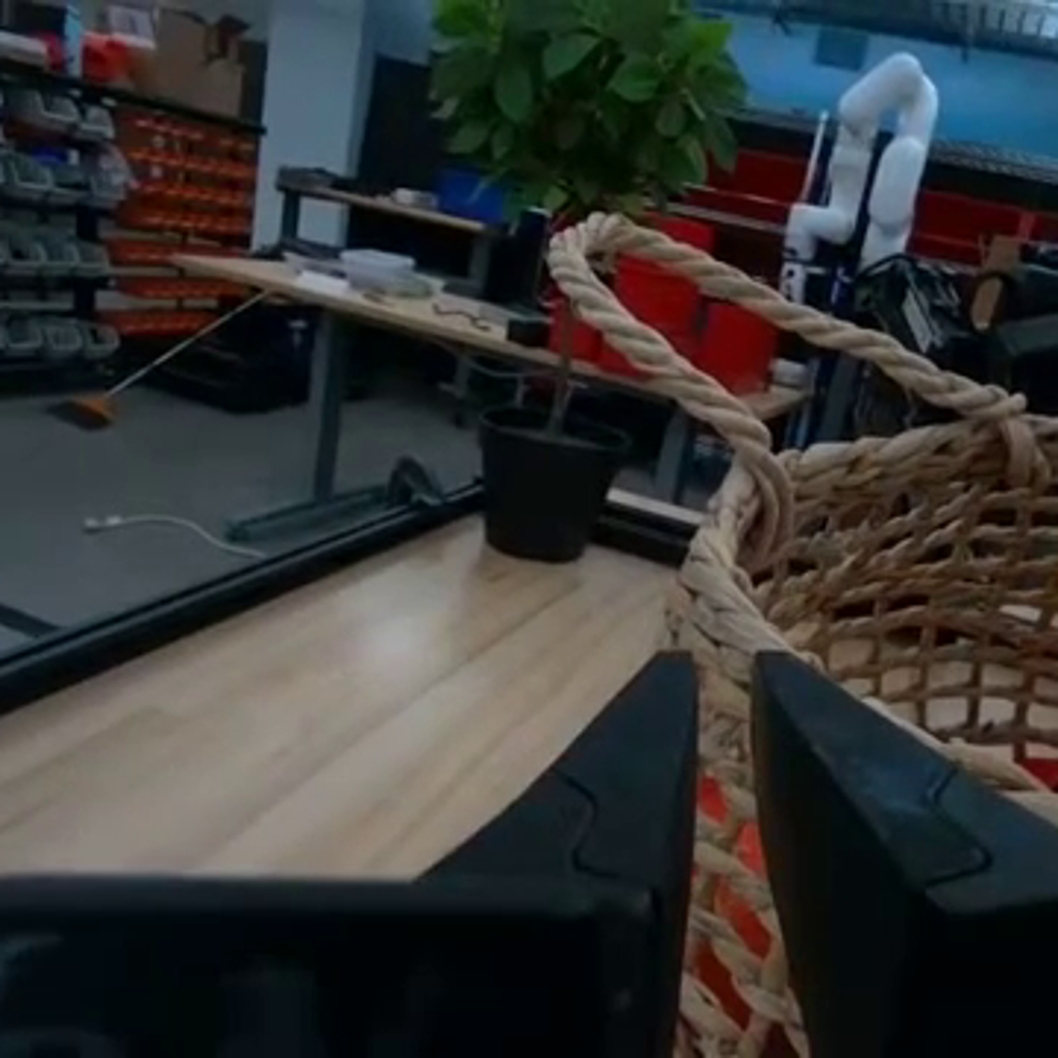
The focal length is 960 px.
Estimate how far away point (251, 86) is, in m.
4.83
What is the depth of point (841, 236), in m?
2.57
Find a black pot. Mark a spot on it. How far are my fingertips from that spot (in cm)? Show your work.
Where the fingertips would meet: pixel (739, 707), depth: about 11.0 cm
Black pot: pixel (548, 471), depth: about 71.3 cm
Forward = object depth - fingertip depth = 71.3 - 11.0 = 60.3 cm
Right of the fingertips: about -8.7 cm
Down from the fingertips: about -7.1 cm
Distance = sqrt(forward^2 + right^2 + down^2) = sqrt(60.3^2 + (-8.7)^2 + (-7.1)^2) = 61.3 cm
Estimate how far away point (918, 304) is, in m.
0.81
